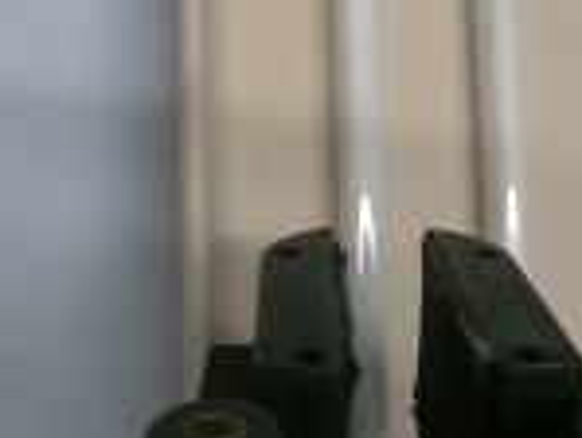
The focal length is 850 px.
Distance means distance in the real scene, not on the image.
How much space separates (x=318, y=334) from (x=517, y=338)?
0.063 ft

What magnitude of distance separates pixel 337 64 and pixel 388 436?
2.40 inches

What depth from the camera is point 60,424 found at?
0.11 m

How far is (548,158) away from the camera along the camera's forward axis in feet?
0.47

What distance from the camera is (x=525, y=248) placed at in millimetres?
134

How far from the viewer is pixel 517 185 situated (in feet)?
0.46

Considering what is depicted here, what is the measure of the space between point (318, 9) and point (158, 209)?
1.73 inches

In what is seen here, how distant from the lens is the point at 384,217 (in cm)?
12.9

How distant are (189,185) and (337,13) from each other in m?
0.04

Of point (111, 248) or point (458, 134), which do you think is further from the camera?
point (458, 134)

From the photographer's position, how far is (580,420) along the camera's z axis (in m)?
0.07

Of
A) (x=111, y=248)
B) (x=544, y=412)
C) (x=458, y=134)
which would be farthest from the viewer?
(x=458, y=134)

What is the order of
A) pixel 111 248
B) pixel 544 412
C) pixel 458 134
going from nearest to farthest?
pixel 544 412 → pixel 111 248 → pixel 458 134

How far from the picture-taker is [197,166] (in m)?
0.12

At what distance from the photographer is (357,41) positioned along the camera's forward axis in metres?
0.14

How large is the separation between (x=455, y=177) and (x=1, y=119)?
0.225 feet

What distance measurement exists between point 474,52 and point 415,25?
11mm

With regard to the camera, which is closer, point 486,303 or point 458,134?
point 486,303

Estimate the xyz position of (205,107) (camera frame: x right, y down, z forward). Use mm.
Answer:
(-12, -16, 126)

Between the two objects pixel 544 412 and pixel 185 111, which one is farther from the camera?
pixel 185 111

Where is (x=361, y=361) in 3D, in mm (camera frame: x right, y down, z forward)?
(9, 18, 108)

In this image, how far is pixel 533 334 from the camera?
81 mm

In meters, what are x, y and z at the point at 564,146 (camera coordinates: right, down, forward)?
(0.047, -0.012, 0.147)
